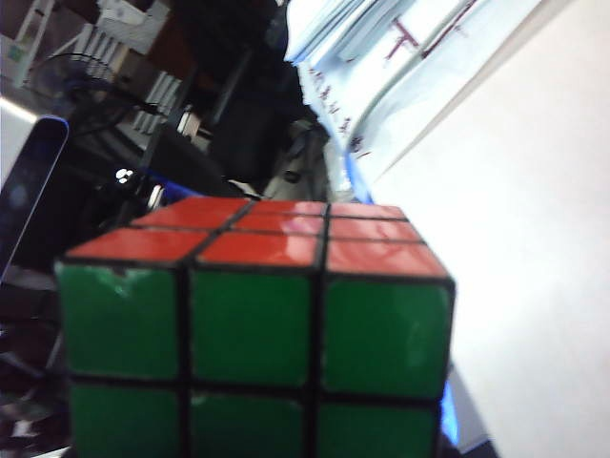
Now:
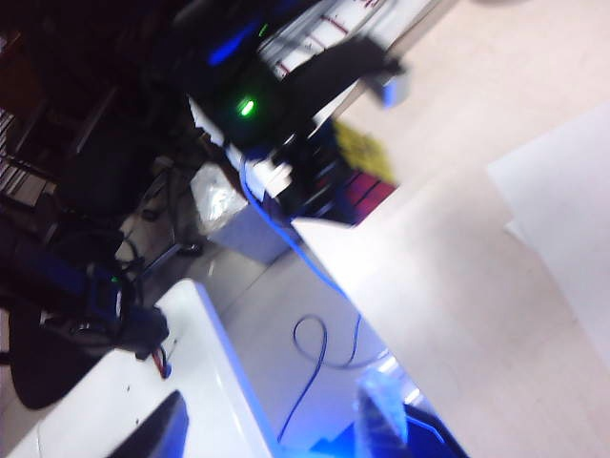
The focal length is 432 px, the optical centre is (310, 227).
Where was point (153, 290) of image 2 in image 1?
hidden
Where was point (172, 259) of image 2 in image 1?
hidden
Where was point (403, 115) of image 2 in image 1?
[569, 98]
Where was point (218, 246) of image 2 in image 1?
hidden
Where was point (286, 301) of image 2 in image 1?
hidden
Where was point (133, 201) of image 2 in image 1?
[270, 167]
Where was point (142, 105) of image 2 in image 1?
[279, 67]
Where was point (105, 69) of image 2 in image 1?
[244, 32]
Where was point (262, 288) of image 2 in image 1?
hidden
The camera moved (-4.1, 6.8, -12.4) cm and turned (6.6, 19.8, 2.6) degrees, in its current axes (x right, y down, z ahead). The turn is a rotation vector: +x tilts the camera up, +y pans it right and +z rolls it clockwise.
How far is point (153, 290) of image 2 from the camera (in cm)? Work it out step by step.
Match in image 1: hidden, so can't triangulate
Depth by eye: about 186.7 cm
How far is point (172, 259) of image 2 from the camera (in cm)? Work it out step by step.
Match in image 1: hidden, so can't triangulate
Depth by eye: about 188.3 cm
